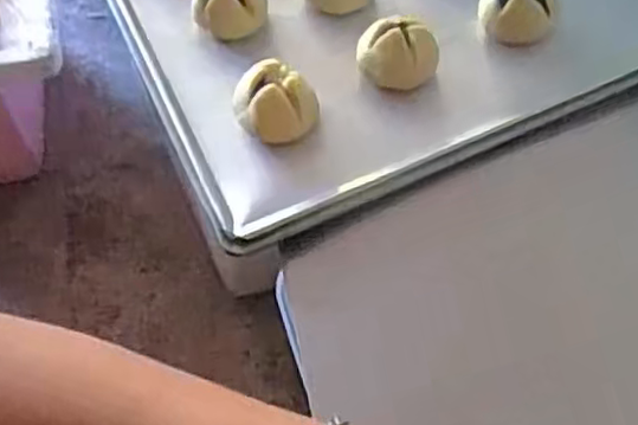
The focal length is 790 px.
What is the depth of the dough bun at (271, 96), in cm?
42.8
